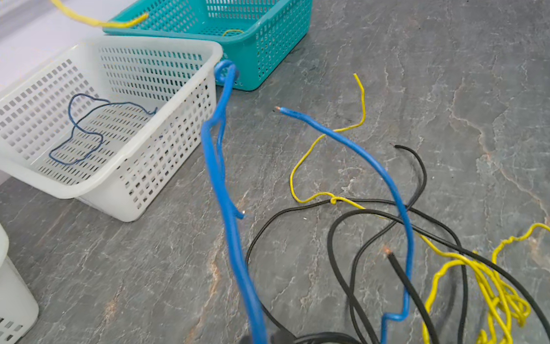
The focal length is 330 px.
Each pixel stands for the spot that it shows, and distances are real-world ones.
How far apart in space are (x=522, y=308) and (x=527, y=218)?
8.3 centimetres

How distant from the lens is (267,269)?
1.086 ft

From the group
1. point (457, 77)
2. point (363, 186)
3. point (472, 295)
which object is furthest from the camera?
point (457, 77)

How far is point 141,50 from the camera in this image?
0.516 metres

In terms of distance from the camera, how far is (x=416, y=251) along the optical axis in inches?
12.29

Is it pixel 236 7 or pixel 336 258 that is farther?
pixel 236 7

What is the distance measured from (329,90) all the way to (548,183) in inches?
10.73

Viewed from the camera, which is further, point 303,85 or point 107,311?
point 303,85

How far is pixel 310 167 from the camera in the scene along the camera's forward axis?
406mm

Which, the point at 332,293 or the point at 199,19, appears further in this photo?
the point at 199,19

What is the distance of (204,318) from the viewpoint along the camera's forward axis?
31.2cm

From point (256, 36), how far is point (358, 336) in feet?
1.217

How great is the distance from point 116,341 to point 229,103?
0.344m

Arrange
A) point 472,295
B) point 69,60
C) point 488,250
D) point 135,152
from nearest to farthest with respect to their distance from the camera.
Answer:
point 472,295 < point 488,250 < point 135,152 < point 69,60

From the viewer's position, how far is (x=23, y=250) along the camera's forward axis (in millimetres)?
418

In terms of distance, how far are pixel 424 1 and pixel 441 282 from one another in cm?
50.3

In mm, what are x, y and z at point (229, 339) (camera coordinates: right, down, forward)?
(-41, 137, 295)

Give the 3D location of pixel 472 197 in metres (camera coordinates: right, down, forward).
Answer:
(0.190, 0.022, 0.335)

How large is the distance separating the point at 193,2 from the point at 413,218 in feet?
2.123

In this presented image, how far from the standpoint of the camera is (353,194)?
0.366m

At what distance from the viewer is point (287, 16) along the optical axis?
0.524 metres

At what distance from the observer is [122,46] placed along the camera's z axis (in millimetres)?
536

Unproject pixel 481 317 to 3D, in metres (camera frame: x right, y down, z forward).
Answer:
(0.158, 0.104, 0.268)
